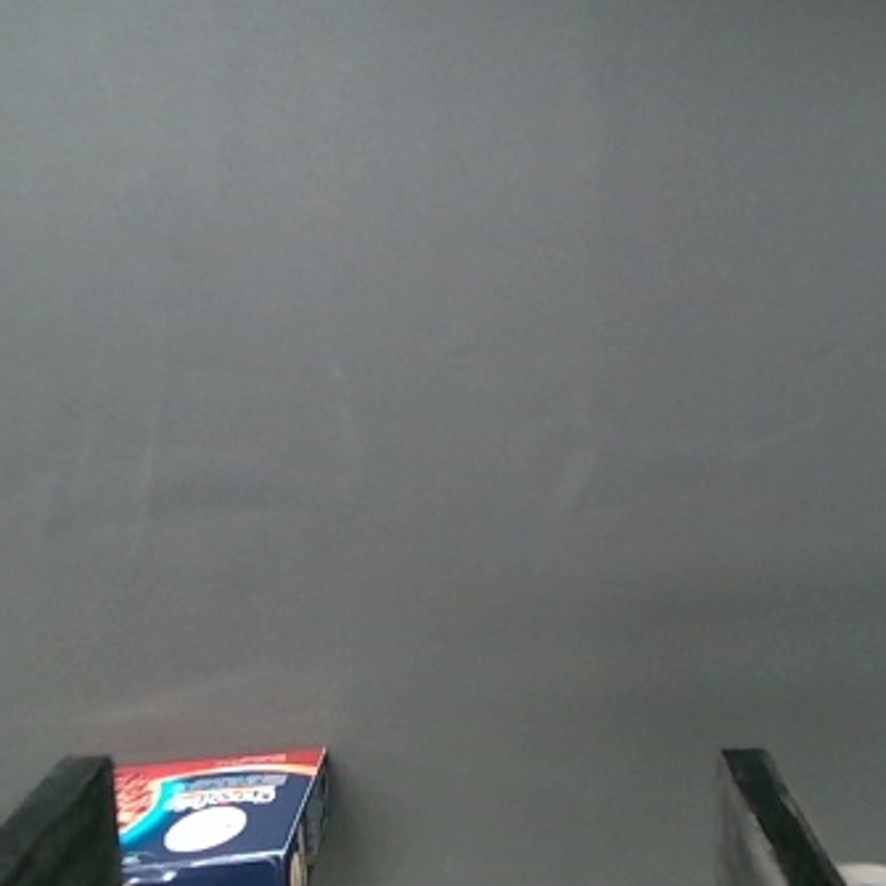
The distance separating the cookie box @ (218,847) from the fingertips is 39 centimeters.
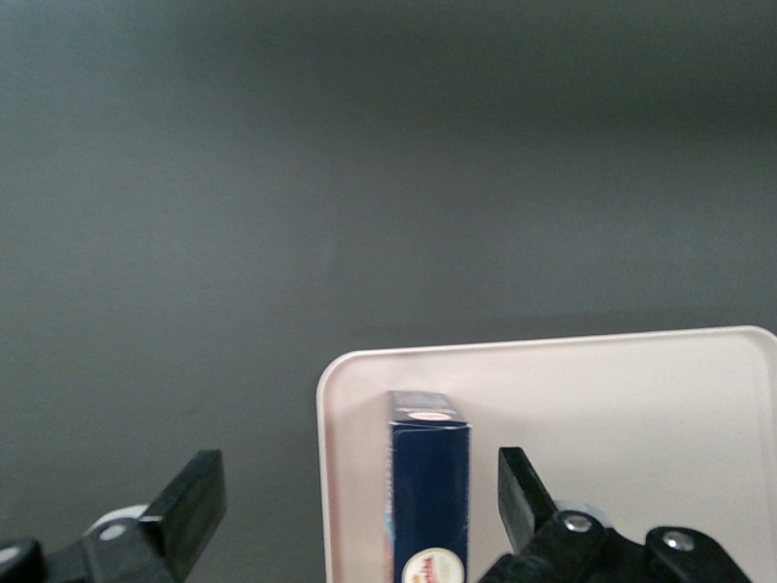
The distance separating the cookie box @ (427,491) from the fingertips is 9 centimeters.
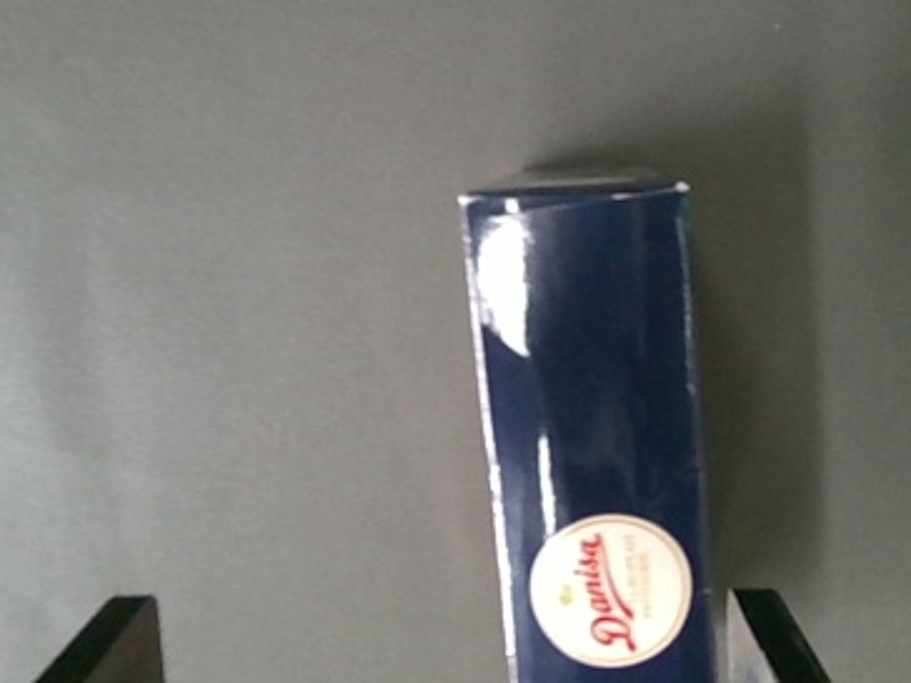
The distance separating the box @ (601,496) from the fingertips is 4 centimeters.
